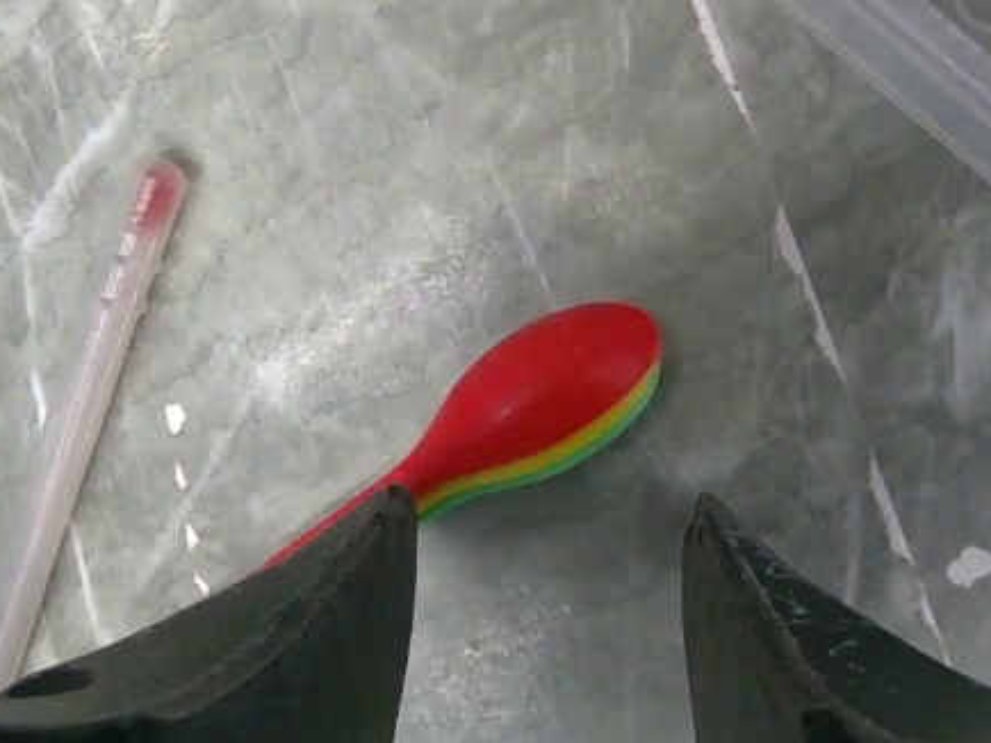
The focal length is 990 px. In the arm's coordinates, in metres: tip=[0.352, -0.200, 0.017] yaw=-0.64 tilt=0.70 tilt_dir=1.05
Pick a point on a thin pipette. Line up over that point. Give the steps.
Thin pipette: pixel (83, 406)
Going straight down, the gripper lands at: (554, 493)
Offset right in the picture ≈ -0.078 m
Offset up in the picture ≈ 0.011 m
Picture right, in the arm's axes = (cos(yaw), sin(yaw)) = (cos(-0.64), sin(-0.64)) = (0.802, -0.597)
Picture up, in the arm's axes = (-sin(yaw), cos(yaw)) = (0.597, 0.802)
Move = offset right × picture right + offset up × picture up = -0.078 × (0.802, -0.597) + 0.011 × (0.597, 0.802) = (-0.056, 0.055) m
New position = tip + move = (0.352, -0.200) + (-0.056, 0.055) = (0.296, -0.145) m
Distance to move = √((-0.056)² + 0.055²) = 0.078 m
Lined up before the move (within 0.02 m)? 0.078 ≥ 0.02, so no
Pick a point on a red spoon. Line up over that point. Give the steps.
Red spoon: pixel (538, 406)
Going straight down, the gripper lands at: (554, 493)
Offset right in the picture ≈ -0.001 m
Offset up in the picture ≈ 0.015 m
Picture right, in the arm's axes = (cos(yaw), sin(yaw)) = (cos(-0.64), sin(-0.64)) = (0.802, -0.597)
Picture up, in the arm's axes = (-sin(yaw), cos(yaw)) = (0.597, 0.802)
Move = offset right × picture right + offset up × picture up = -0.001 × (0.802, -0.597) + 0.015 × (0.597, 0.802) = (0.008, 0.013) m
New position = tip + move = (0.352, -0.200) + (0.008, 0.013) = (0.360, -0.187) m
Distance to move = √(0.008² + 0.013²) = 0.015 m
Lined up before the move (within 0.02 m)? 0.015 < 0.02, so yes
